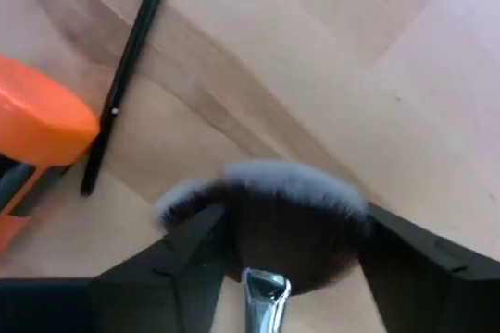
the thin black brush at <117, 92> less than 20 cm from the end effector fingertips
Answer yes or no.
Yes.
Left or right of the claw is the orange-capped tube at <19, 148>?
Left.
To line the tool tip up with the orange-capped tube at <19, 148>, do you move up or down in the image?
Up.
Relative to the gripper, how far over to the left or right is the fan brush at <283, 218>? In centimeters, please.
Left 0.6 cm.
